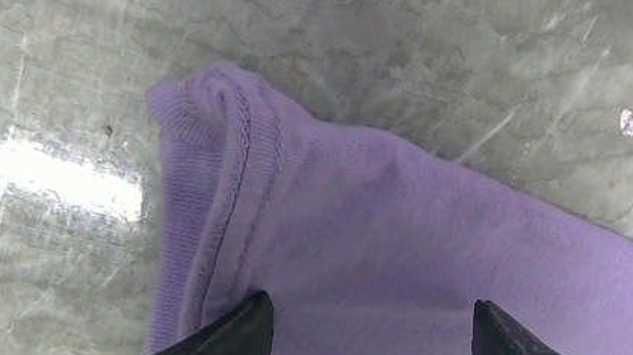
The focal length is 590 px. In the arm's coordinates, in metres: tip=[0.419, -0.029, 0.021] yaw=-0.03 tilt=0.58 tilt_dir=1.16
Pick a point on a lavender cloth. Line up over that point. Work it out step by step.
Lavender cloth: pixel (375, 240)
Where the gripper would land: (363, 299)
Gap right in the image ≈ 0.002 m
Gap up in the image ≈ 0.017 m
Image right, in the arm's axes = (cos(yaw), sin(yaw)) = (cos(-0.03), sin(-0.03)) = (1.000, -0.030)
Image up, in the arm's axes = (-sin(yaw), cos(yaw)) = (0.030, 1.000)
Move = gap right * image right + gap up * image up = 0.002 * (1.000, -0.030) + 0.017 * (0.030, 1.000) = (0.003, 0.017) m
New position = tip + move = (0.419, -0.029) + (0.003, 0.017) = (0.422, -0.012) m
Distance to move = sqrt(0.003^2 + 0.017^2) = 0.017 m
Lined up before the move (within 0.02 m)? 0.017 < 0.02, so yes
